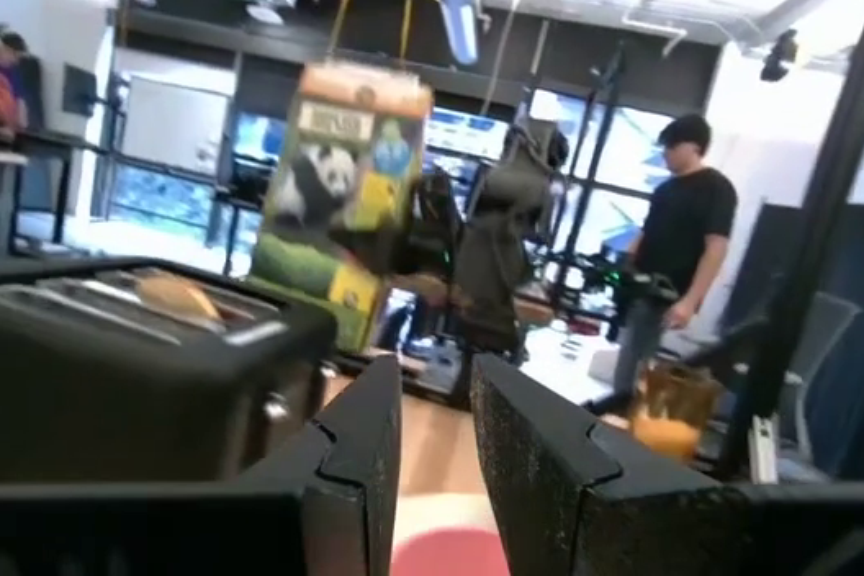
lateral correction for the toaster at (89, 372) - Left
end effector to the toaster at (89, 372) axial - 16.0 cm
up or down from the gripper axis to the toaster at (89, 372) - Down
